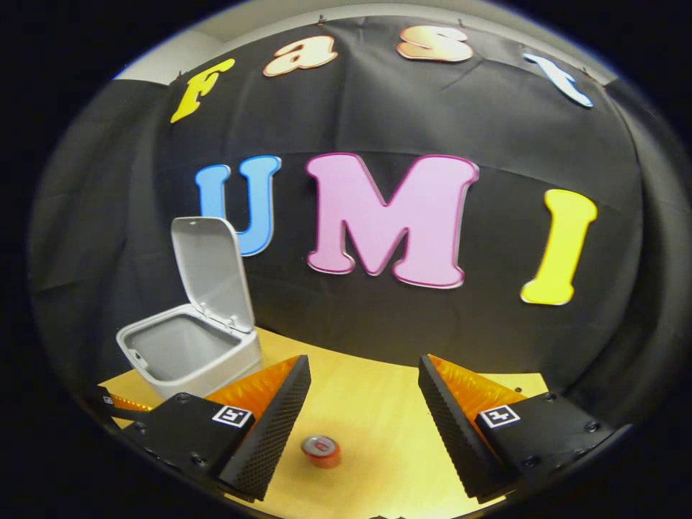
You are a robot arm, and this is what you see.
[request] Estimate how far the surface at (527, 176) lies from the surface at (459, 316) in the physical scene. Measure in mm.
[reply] 394 millimetres
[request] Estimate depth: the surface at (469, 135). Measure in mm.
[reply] 354 millimetres
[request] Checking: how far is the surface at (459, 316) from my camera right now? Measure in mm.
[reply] 470 millimetres
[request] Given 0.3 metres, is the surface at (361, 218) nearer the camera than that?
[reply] no
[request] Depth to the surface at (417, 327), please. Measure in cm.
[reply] 51.6 centimetres
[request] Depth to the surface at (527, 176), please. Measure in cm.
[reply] 33.5 centimetres
